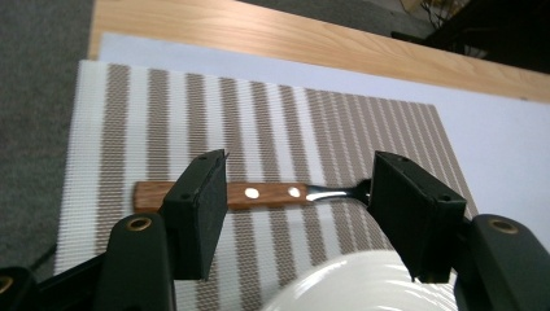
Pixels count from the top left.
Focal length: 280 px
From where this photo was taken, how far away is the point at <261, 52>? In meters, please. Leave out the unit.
0.251
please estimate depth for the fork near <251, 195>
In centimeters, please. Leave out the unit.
16.8
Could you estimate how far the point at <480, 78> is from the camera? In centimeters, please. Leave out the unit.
39.3
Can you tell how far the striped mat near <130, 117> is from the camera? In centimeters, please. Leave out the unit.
16.3
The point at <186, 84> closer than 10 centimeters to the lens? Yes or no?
no
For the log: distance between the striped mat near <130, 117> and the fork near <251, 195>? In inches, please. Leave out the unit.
3.3
